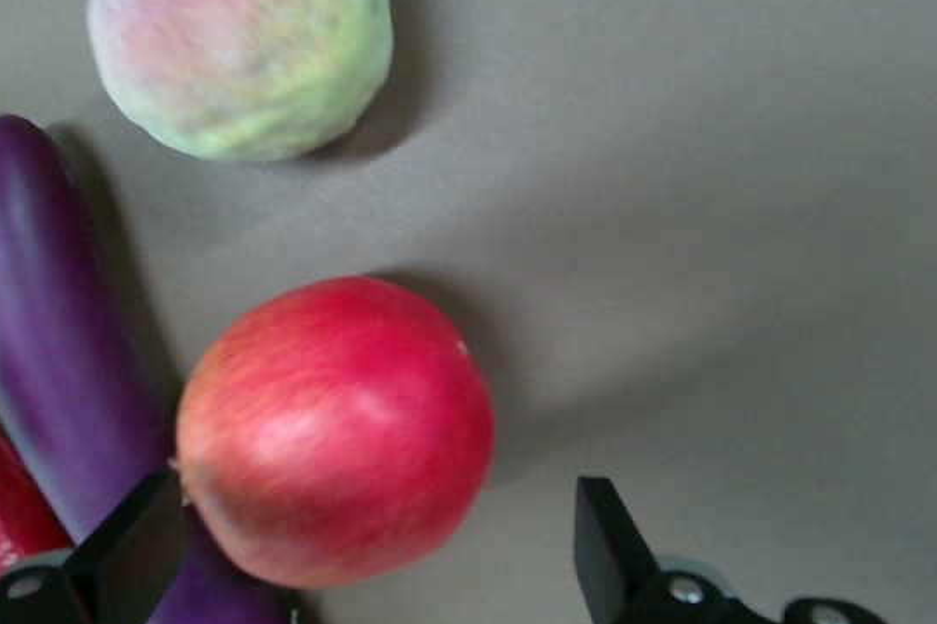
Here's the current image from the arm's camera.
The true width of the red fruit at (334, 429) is seventy-six millimetres.
